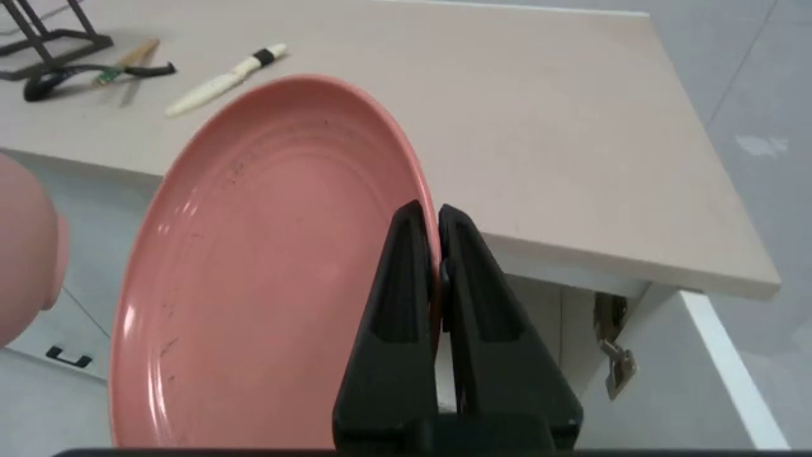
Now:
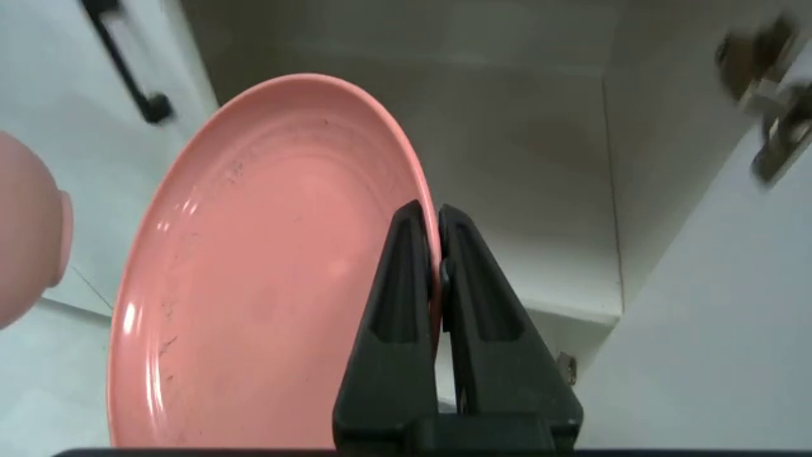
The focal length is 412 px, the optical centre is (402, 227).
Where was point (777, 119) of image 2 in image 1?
[612, 357]
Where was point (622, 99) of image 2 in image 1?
hidden
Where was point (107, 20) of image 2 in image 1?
hidden
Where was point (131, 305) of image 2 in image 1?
moved
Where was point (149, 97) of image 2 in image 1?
hidden
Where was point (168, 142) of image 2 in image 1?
hidden
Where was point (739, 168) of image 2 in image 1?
[604, 367]
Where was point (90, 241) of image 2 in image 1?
hidden
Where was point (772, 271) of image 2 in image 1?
[612, 438]
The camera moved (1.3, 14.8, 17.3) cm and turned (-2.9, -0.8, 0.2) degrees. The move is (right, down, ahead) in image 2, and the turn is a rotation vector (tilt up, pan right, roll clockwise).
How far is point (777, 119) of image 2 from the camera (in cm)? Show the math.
Match in image 1: (612, 357)
Lens distortion: small
With the camera's turn undone = (612, 357) rotated by (2.9, 0.8, -0.2) degrees = (617, 335)
Shift in y = 335 - 119 = 216 px
Pixels from centre = 335 - 227 = 108 px
Depth = (focal length * move down - pixels from centre * move ahead) / shift = (412 * 14.8 - 108 * 17.3) / 216 = (6097.6 - 1868.4) / 216 = 4229.2 / 216 = 19.6 cm
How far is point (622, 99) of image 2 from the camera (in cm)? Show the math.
Match in image 1: hidden, so can't triangulate
Estimated depth ≈ 49.0 cm
